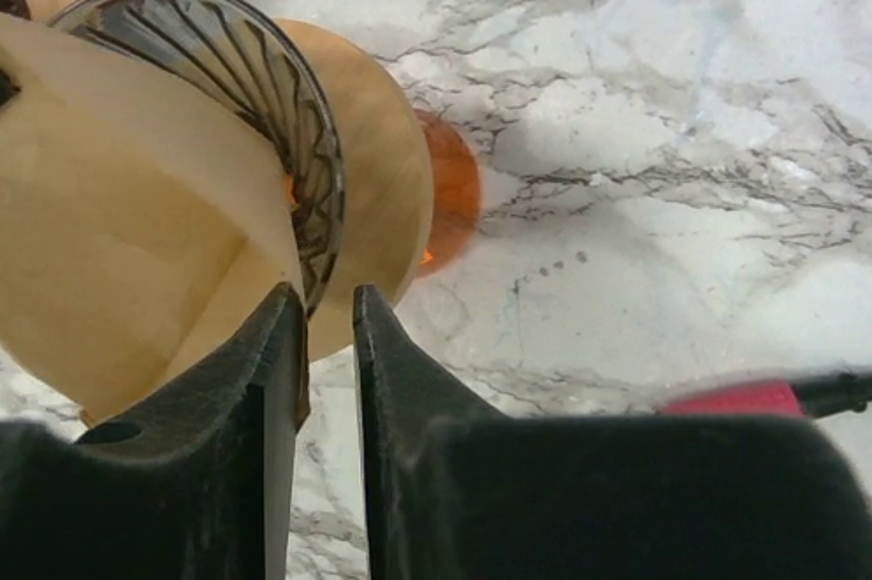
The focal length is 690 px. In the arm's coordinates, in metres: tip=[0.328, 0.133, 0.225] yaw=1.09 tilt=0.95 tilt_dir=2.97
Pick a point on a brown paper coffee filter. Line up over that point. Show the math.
Brown paper coffee filter: at (111, 217)
Where the gripper would land: (515, 252)
Gap right in the image ≈ -0.058 m
Gap up in the image ≈ 0.020 m
Image right, in the arm's axes = (cos(yaw), sin(yaw)) = (cos(1.09), sin(1.09)) = (0.462, 0.887)
Image up, in the arm's axes = (-sin(yaw), cos(yaw)) = (-0.887, 0.462)
Move = gap right × image right + gap up × image up = -0.058 × (0.462, 0.887) + 0.020 × (-0.887, 0.462) = (-0.045, -0.042) m
Target = tip + move = (0.328, 0.133) + (-0.045, -0.042) = (0.283, 0.091) m
Length of the move = √((-0.045)² + (-0.042)²) = 0.062 m
Lined up before the move (within 0.02 m)? 0.062 ≥ 0.02, so no
